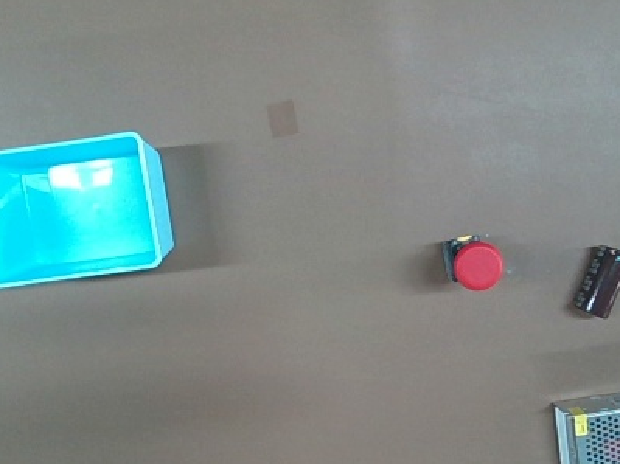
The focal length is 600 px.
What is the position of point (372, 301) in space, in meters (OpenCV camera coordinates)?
(0.057, 0.065, 0.549)

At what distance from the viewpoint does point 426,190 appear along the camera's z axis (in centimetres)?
54.1

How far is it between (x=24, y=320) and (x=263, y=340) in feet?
0.738

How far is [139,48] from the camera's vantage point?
0.543 m

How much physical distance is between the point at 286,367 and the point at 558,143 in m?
0.318

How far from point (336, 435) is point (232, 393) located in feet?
0.348

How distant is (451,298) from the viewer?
21.52 inches

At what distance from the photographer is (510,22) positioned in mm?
530

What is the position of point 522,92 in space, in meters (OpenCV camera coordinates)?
(0.187, -0.122, 0.533)

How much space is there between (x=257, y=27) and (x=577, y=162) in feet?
1.005

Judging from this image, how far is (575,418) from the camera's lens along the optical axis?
51.1 cm

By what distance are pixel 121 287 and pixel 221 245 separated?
0.331 feet

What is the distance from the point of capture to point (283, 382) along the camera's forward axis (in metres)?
0.556

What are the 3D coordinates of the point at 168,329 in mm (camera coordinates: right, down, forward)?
(-131, 92, 557)

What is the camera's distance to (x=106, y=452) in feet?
1.857

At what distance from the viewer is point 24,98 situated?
1.800ft

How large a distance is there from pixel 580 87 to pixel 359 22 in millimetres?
201

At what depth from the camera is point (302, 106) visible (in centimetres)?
54.1
